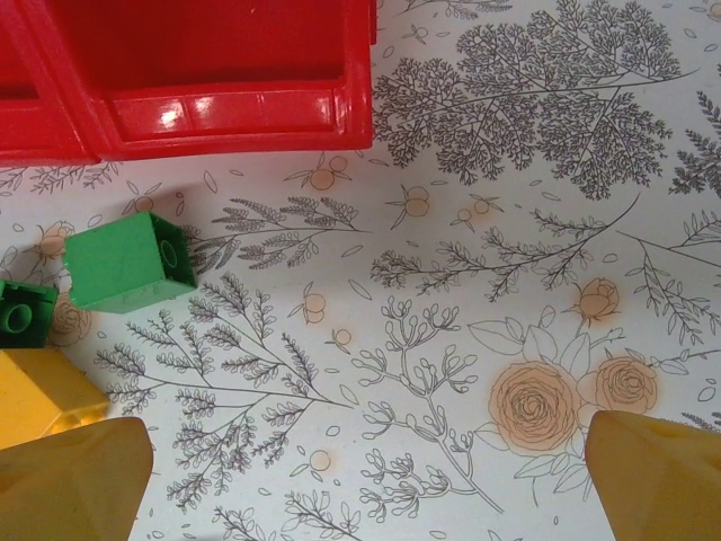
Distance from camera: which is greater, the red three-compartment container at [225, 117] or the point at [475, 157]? The point at [475, 157].
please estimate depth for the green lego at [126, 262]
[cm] Maybe 18.0 centimetres.
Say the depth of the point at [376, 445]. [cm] 19.3 centimetres from the camera.
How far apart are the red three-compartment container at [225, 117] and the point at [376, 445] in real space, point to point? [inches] 6.1 inches
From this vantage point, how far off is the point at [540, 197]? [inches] About 8.2 inches from the camera.
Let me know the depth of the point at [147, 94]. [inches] About 6.9 inches.
